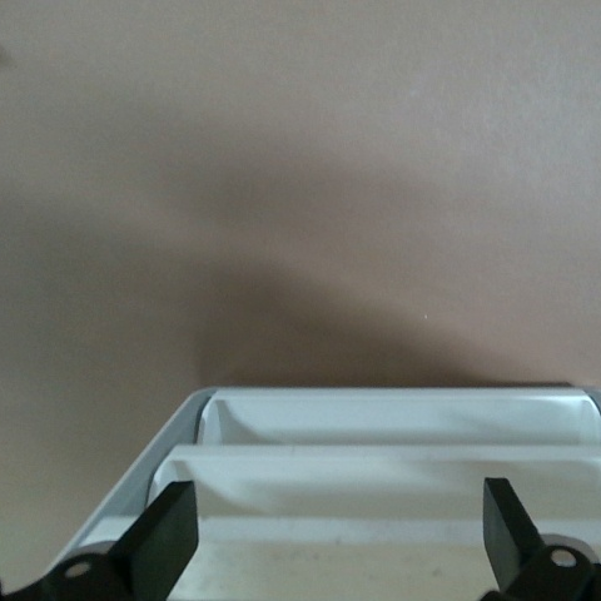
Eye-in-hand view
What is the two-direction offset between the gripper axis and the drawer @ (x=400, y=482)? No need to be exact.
right 0.02 m; down 0.04 m
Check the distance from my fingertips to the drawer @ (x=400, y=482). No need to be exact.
0.10 m
